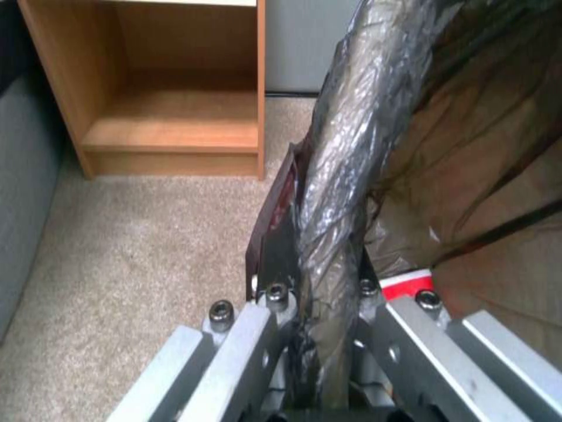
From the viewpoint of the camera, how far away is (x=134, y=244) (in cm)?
55.0

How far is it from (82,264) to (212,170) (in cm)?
28.9

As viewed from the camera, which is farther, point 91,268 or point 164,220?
point 164,220

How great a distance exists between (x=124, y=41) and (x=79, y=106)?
25.6cm

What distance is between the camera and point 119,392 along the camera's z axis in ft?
1.312

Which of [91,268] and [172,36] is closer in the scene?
[91,268]

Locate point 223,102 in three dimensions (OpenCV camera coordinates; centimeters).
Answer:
(-14.4, -21.6, 73.9)

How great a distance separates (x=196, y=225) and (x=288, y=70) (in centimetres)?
48.0

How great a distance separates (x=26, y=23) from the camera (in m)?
0.469

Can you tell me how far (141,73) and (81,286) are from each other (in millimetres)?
499

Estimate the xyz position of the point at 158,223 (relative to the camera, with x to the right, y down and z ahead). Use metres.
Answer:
(-0.246, 0.011, 0.583)

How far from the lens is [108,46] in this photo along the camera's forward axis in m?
0.709

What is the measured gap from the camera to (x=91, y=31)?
0.642 meters

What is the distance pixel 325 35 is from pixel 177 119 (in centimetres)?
44.1

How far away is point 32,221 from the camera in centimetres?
49.4

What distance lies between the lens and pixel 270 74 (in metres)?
0.870

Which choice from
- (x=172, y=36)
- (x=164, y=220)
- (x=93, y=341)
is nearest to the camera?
(x=93, y=341)

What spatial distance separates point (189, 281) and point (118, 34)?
0.571 meters

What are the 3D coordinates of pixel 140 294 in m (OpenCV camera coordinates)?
(-0.238, 0.100, 0.490)

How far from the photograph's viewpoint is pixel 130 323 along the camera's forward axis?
459 mm

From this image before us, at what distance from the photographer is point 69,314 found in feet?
1.504

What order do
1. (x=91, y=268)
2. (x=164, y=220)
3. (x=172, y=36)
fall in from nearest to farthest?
(x=91, y=268) → (x=164, y=220) → (x=172, y=36)

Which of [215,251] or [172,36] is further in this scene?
[172,36]
